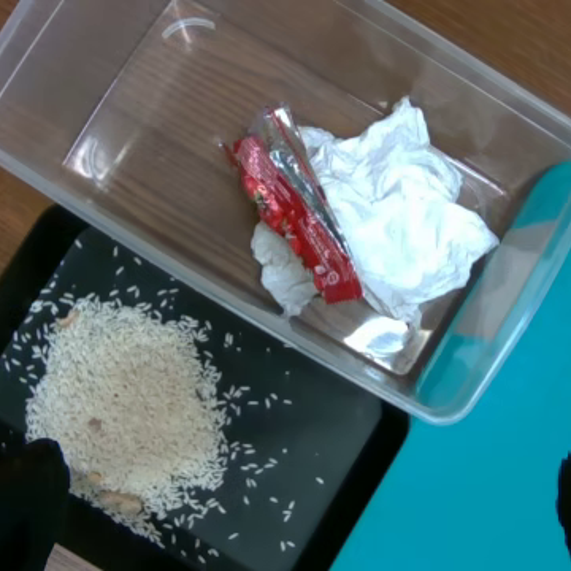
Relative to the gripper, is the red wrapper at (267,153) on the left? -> yes
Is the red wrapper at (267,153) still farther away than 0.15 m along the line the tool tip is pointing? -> yes
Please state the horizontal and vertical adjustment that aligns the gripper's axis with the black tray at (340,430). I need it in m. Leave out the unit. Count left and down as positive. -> (-0.017, 0.178)
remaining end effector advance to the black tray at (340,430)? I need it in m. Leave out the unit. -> 0.211
